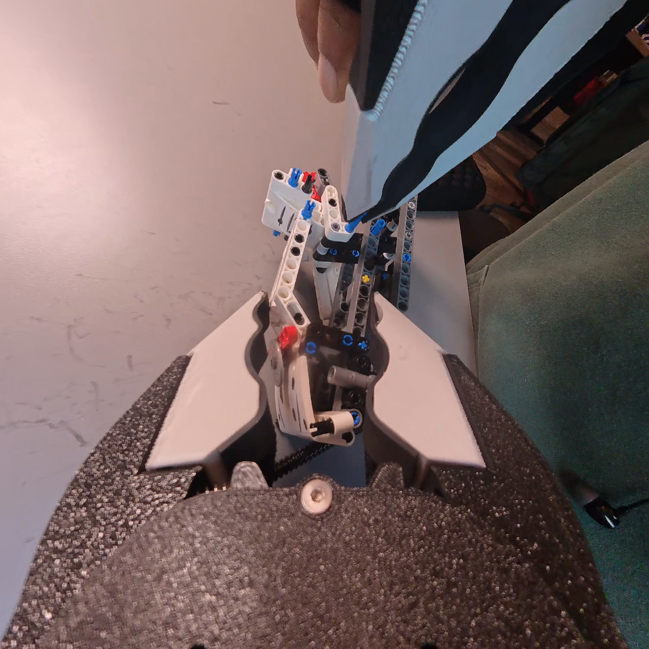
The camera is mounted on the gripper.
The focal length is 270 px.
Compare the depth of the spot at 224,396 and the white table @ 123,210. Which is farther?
white table @ 123,210
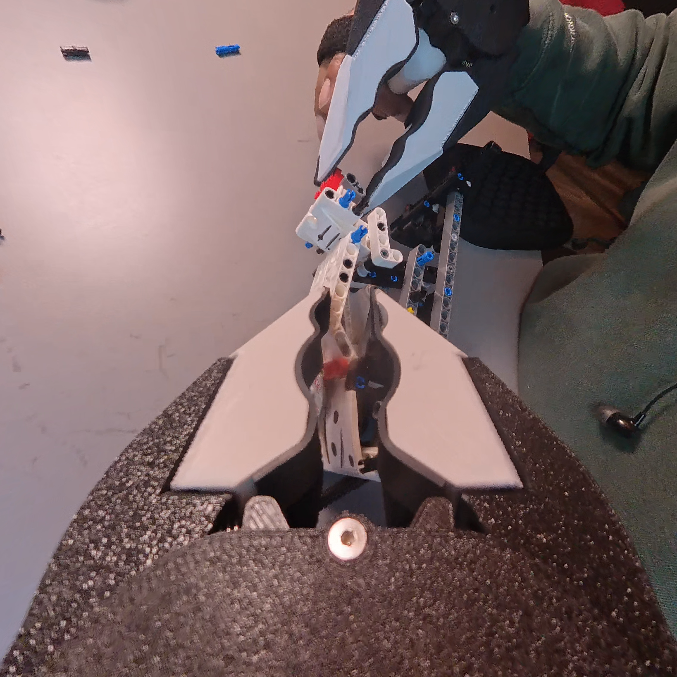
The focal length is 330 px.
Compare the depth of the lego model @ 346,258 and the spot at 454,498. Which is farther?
lego model @ 346,258
